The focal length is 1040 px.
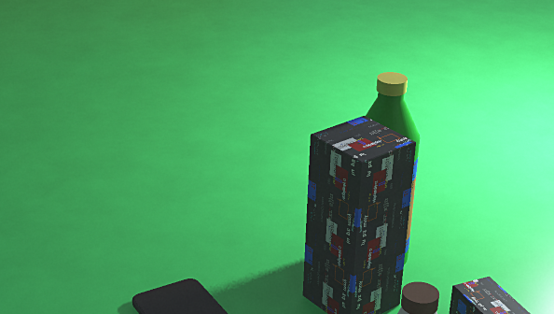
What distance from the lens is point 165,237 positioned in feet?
3.79

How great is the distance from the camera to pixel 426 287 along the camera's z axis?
85.9cm

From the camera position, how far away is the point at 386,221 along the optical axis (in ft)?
3.25

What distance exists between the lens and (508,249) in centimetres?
115.8

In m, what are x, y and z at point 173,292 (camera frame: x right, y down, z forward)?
(-0.104, 0.137, 1.050)

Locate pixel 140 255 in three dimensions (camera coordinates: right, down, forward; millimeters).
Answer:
(-148, 106, 1123)

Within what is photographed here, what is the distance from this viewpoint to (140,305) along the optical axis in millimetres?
1030

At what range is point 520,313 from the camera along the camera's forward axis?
0.99 m

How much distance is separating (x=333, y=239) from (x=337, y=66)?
2.096 ft

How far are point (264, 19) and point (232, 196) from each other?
0.60 metres

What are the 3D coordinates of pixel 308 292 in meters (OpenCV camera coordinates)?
(0.031, 0.136, 1.057)

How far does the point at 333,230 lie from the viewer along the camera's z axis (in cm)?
99.4

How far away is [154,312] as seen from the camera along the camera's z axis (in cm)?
102.0

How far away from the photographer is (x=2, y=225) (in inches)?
45.95
